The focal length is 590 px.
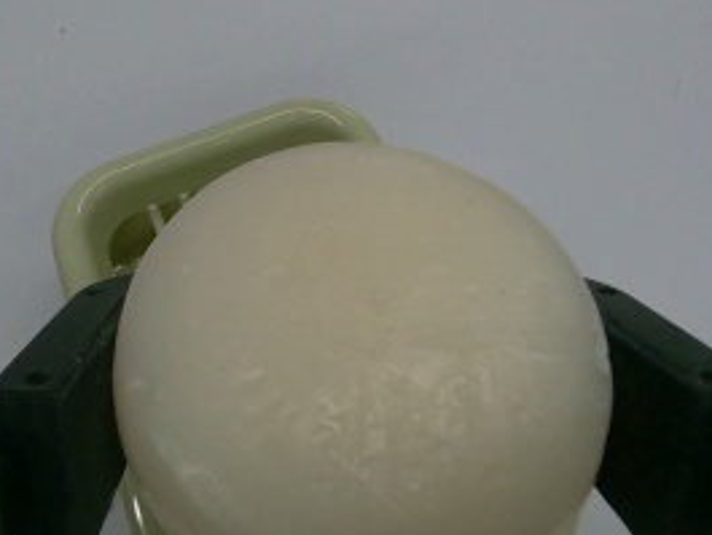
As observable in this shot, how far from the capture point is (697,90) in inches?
8.21

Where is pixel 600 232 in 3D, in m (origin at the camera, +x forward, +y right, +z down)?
(0.182, 0.071, -0.010)

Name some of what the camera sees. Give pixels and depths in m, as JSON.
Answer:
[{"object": "green dish", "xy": [114, 202], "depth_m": 0.139}, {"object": "pale soap", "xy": [361, 369], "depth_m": 0.067}]

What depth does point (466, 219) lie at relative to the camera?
0.080 meters

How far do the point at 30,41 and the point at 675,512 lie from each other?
227 mm

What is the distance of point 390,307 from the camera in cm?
7.2

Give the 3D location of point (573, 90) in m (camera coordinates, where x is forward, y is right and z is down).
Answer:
(0.205, 0.071, -0.059)

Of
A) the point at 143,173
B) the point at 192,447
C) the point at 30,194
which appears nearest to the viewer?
the point at 192,447

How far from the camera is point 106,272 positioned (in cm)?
13.5

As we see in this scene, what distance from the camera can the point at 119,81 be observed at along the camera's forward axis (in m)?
0.192

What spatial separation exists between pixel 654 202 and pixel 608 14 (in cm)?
7.8

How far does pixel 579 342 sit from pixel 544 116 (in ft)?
0.457

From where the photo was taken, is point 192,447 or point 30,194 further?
point 30,194

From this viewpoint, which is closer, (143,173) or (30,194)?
(143,173)

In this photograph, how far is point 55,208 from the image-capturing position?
169 mm

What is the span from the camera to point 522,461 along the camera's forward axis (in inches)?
2.66

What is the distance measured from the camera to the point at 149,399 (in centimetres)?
6.7

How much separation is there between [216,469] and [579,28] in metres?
0.209
